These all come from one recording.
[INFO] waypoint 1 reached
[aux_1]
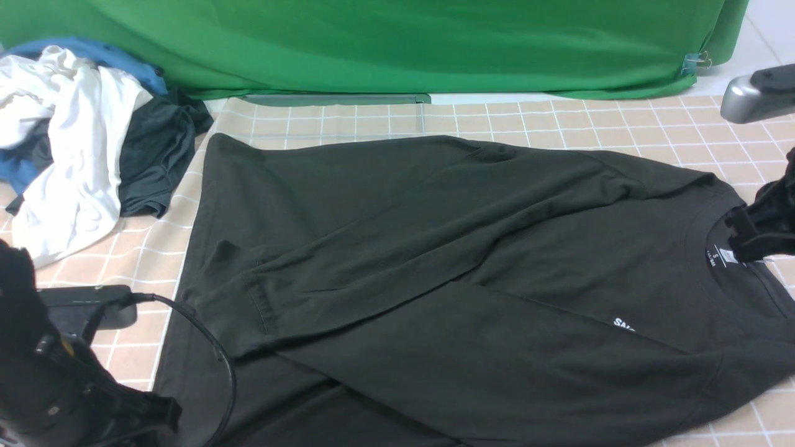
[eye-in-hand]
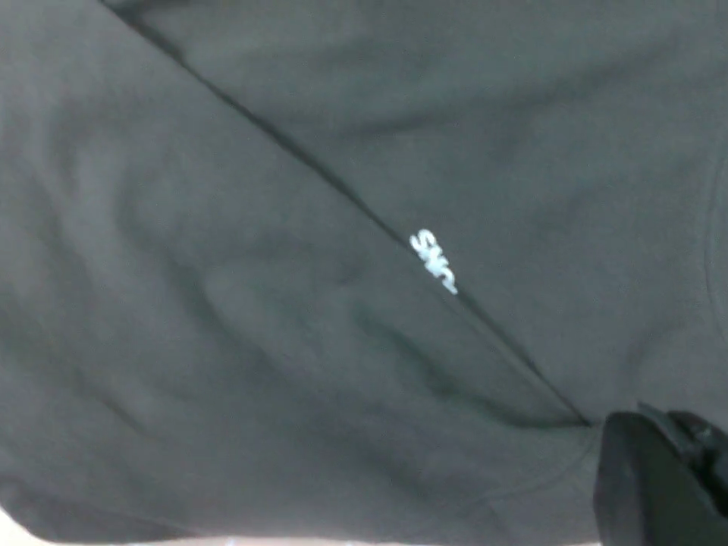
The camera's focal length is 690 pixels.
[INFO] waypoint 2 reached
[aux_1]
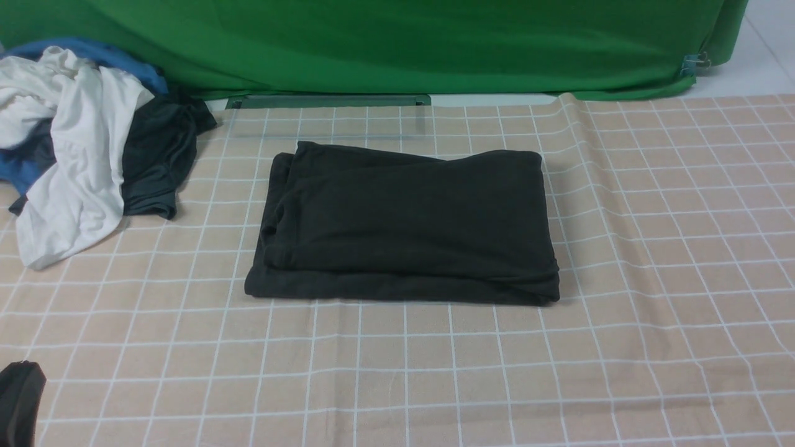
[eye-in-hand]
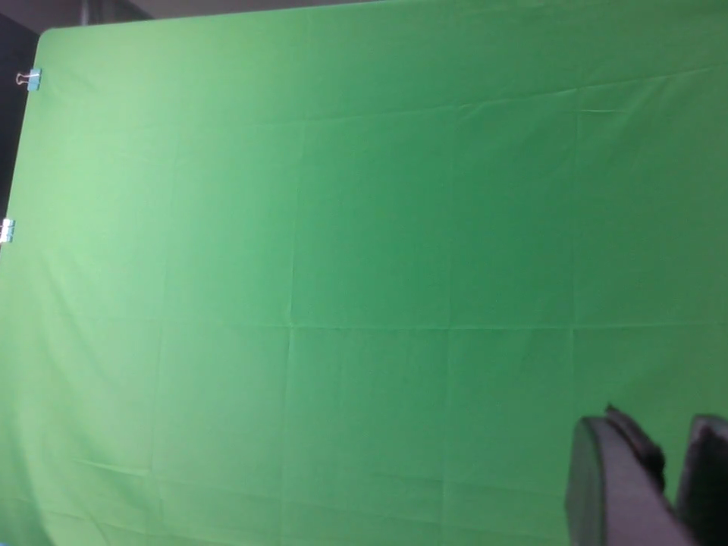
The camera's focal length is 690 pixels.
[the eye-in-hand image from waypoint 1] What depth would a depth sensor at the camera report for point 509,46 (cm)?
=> 25.9
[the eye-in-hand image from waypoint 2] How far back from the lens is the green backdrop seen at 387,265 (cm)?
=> 68.2
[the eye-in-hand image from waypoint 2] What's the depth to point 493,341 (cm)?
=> 63.0
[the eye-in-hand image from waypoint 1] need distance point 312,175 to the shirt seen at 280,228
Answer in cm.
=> 2.5
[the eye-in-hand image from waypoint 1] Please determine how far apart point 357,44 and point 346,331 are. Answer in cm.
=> 11.2
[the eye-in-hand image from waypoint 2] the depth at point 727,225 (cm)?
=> 56.4
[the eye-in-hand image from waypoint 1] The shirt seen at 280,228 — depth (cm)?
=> 27.7
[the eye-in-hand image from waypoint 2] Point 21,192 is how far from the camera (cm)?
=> 89.7
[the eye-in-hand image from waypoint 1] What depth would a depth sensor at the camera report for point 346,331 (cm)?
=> 27.6
